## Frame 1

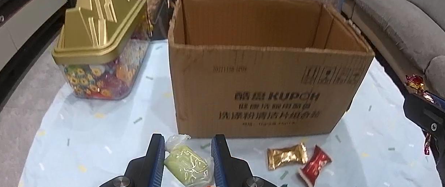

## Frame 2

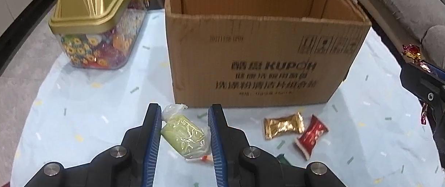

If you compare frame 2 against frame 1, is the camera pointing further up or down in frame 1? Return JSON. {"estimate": "up"}
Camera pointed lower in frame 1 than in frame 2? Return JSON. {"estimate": "no"}
